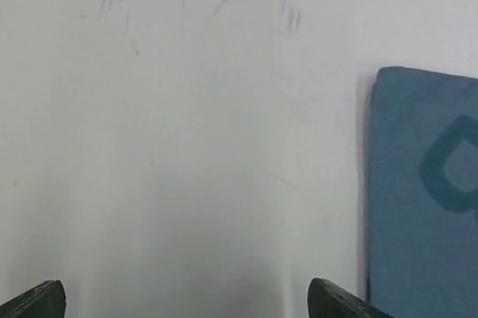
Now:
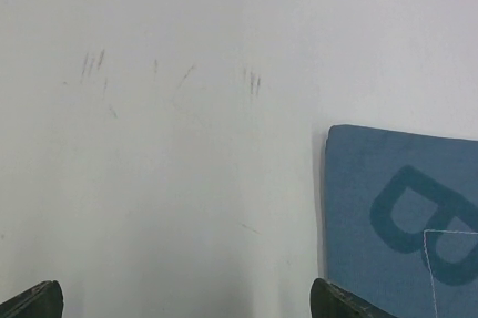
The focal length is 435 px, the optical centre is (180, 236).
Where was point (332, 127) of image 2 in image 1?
[381, 70]
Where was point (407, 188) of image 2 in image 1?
[463, 141]
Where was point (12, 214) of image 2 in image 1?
[26, 161]
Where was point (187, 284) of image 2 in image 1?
[215, 240]
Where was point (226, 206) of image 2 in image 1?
[259, 156]
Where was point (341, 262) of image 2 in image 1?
[384, 220]
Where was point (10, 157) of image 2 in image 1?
[24, 99]
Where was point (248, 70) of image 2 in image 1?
[287, 3]
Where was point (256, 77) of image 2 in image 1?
[296, 11]
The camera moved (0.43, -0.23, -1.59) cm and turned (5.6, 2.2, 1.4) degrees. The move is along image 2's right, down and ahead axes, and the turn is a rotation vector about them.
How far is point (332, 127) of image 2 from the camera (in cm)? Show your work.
Match in image 1: (381, 70)
Lens distortion: small
Corrected for the turn = (381, 70) rotated by (-5.6, -2.2, -1.4) degrees = (352, 115)
Parallax in x = 352 - 332 = 20 px
Pixels from centre = 352 - 180 = 172 px
Depth = (focal length * move right - pixels from centre * move ahead) / parallax = (435 * 0.43 - 172 * (-1.59)) / 20 = (187.05 - (-273.48)) / 20 = 460.53 / 20 = 23.0 cm
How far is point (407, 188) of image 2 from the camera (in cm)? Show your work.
Match in image 1: (463, 141)
Lens distortion: small
Corrected for the turn = (463, 141) rotated by (-5.6, -2.2, -1.4) degrees = (434, 180)
Parallax in x = 434 - 407 = 27 px
Pixels from centre = 434 - 180 = 254 px
Depth = (focal length * move right - pixels from centre * move ahead) / parallax = (435 * 0.43 - 254 * (-1.59)) / 27 = (187.05 - (-403.86)) / 27 = 590.91 / 27 = 21.9 cm
